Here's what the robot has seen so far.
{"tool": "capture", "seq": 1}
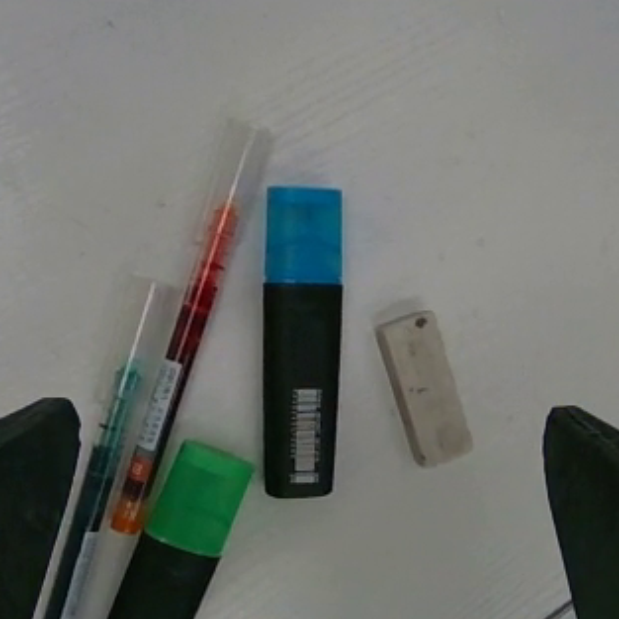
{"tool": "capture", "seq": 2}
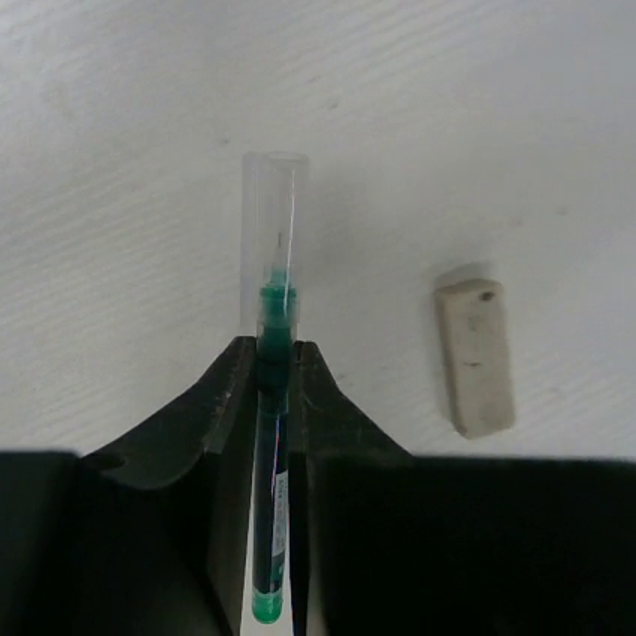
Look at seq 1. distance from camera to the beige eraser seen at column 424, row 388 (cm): 27.5
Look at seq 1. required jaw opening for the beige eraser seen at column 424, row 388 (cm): 2.2
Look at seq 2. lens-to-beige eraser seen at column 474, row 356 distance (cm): 19.5
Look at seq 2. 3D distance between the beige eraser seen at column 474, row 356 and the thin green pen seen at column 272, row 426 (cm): 8.1
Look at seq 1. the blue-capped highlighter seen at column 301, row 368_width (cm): 2.6
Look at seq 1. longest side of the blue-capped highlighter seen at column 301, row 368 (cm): 10.3
